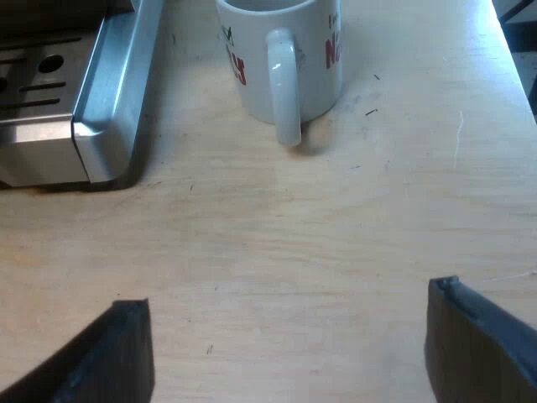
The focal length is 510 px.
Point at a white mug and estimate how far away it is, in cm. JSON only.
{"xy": [282, 42], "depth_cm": 30.3}
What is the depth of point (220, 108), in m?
0.396
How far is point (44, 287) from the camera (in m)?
0.327
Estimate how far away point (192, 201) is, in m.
0.350
